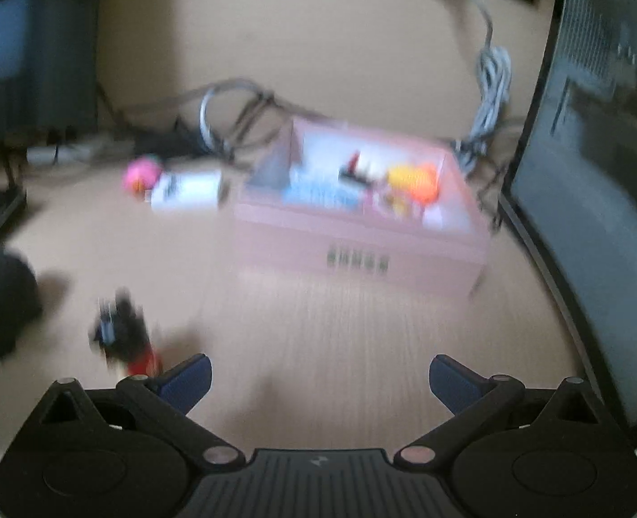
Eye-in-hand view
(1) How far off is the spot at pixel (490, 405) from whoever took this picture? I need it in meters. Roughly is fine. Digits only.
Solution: 0.07
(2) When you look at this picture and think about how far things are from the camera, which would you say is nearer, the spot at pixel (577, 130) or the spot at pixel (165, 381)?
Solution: spot at pixel (165, 381)
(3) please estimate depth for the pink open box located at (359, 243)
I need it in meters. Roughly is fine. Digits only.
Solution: 0.25
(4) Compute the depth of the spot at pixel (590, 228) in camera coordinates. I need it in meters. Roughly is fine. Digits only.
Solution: 0.22
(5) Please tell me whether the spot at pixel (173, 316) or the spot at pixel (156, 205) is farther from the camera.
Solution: spot at pixel (156, 205)
